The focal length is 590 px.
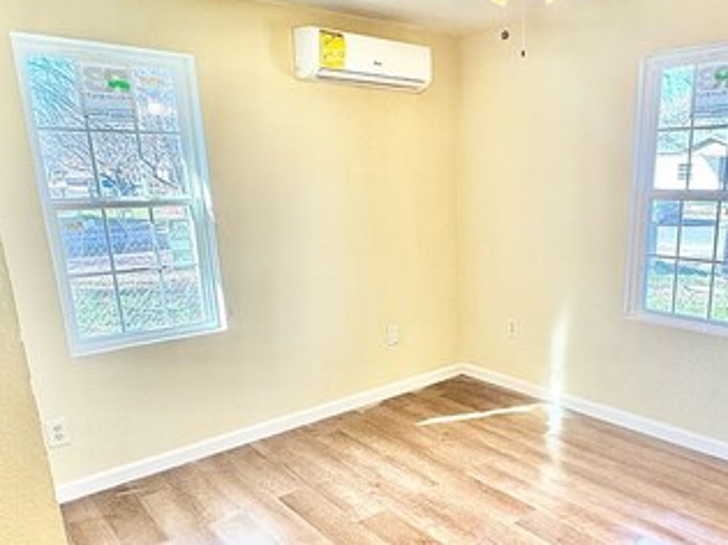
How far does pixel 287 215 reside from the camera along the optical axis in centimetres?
345

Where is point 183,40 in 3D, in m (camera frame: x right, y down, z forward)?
(-0.77, -1.04, 3.11)

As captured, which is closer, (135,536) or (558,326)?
(135,536)

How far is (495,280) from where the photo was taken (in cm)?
385

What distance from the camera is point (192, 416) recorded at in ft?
10.7

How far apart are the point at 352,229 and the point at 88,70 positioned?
1432 millimetres

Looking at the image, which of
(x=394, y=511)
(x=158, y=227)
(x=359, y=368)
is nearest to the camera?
(x=394, y=511)

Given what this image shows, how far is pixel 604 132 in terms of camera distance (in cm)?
306

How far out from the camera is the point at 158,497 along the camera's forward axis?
2874 mm

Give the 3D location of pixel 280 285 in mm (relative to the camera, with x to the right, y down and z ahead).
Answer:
(-411, 93, 3466)

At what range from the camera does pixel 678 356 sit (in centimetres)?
278

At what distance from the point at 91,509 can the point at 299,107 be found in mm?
2186

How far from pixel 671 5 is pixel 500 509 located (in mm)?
2442

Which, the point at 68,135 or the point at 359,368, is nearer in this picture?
the point at 68,135

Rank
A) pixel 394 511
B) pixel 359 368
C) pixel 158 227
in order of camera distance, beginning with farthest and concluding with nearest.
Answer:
pixel 359 368 > pixel 158 227 > pixel 394 511

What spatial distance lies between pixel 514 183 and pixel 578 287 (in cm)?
78

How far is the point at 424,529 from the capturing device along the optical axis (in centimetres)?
233

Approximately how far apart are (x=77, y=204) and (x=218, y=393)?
1104 millimetres

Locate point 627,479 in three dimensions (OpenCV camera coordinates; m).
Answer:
(1.25, 0.98, 2.53)

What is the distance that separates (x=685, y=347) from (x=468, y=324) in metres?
1.65

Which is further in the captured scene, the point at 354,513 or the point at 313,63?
the point at 313,63

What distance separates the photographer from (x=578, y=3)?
308 cm

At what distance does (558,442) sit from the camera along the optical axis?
2.99 metres
